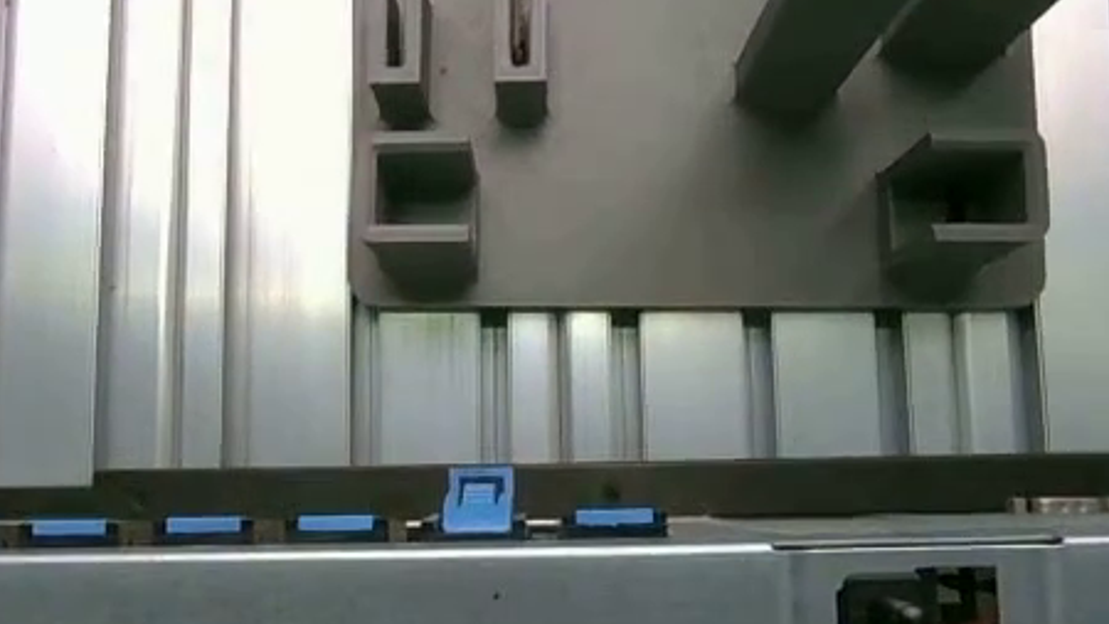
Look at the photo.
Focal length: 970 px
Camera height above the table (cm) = 29.3
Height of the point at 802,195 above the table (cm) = 0.0
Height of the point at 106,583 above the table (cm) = 17.1
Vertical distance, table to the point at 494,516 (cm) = 14.0
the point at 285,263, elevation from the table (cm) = 0.0
